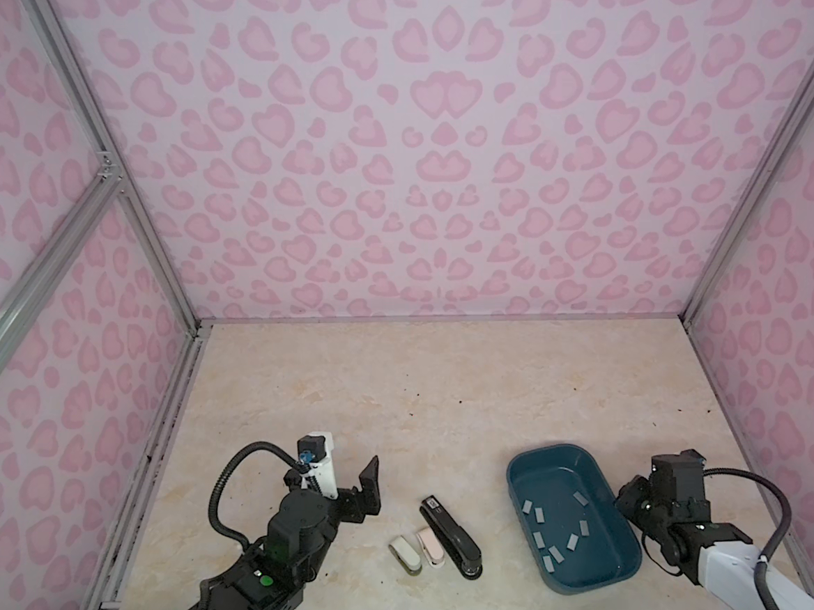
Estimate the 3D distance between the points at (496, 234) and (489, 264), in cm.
8.1
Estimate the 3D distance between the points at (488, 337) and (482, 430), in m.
0.252
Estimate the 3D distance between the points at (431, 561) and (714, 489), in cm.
54.5
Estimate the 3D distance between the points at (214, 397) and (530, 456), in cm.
66.2
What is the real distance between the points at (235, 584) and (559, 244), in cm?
89.3
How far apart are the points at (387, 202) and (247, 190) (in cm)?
27.3
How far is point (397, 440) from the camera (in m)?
1.027
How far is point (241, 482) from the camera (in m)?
0.972
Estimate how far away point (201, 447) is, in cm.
102.6
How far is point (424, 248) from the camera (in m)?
1.127
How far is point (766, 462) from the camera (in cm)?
102.9
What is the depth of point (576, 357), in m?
1.173
